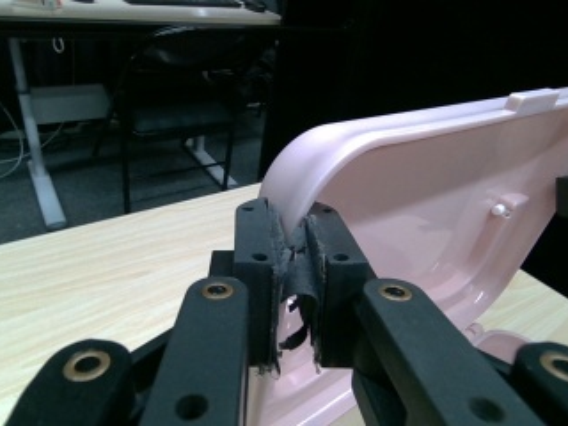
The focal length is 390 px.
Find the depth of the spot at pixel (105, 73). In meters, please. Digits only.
1.803
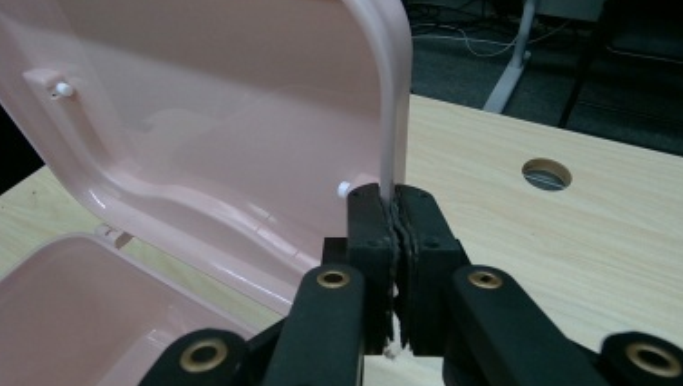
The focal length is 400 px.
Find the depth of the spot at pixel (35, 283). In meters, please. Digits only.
0.239
